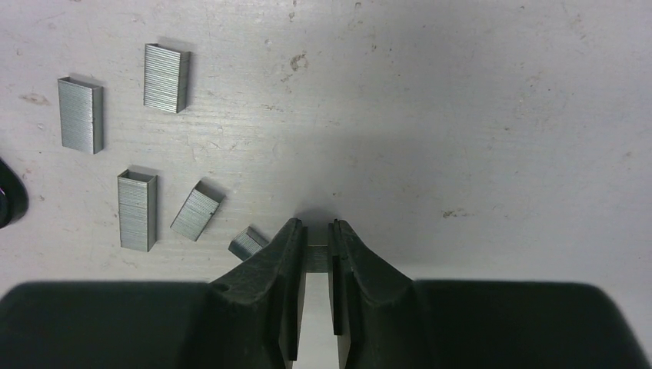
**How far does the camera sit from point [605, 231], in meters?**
0.149m

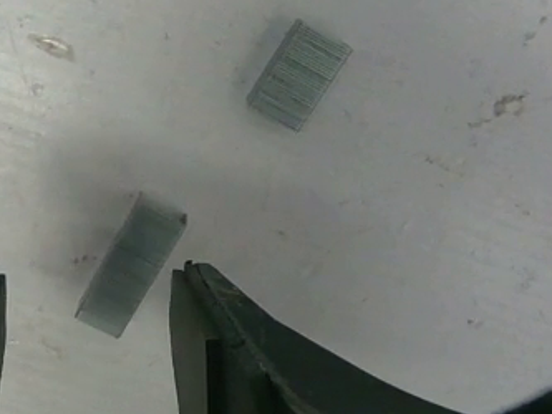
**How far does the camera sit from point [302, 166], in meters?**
0.176m

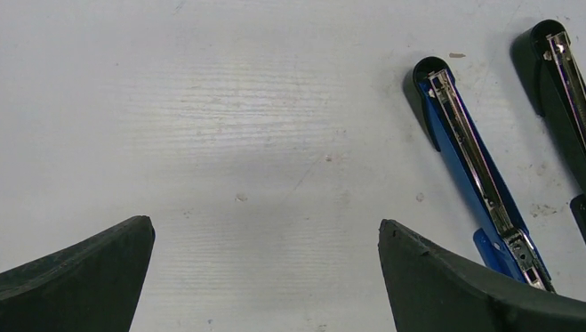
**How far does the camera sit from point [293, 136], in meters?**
0.287m

